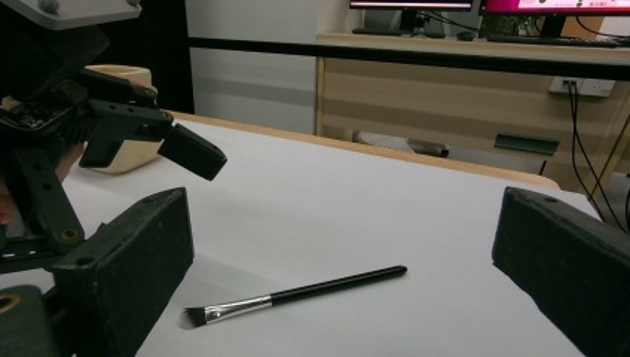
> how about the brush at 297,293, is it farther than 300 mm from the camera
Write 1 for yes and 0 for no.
0
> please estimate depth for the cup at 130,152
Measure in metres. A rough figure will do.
0.37 m
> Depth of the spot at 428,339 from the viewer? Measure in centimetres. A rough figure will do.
19 cm
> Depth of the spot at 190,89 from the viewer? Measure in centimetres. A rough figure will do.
154 cm
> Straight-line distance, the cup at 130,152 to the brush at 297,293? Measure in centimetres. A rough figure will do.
27 cm
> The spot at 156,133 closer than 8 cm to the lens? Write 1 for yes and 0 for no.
0
